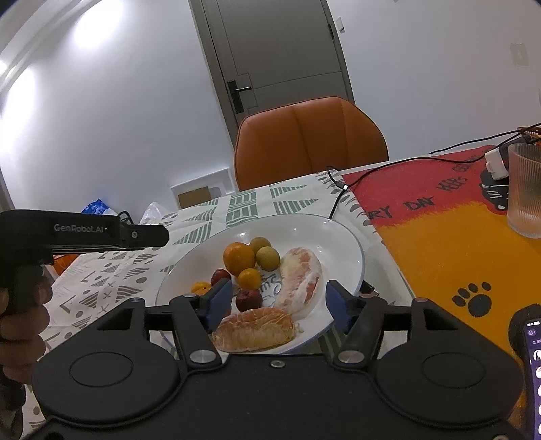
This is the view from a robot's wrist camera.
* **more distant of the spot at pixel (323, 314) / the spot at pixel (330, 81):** the spot at pixel (330, 81)
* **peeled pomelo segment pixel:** (256, 330)
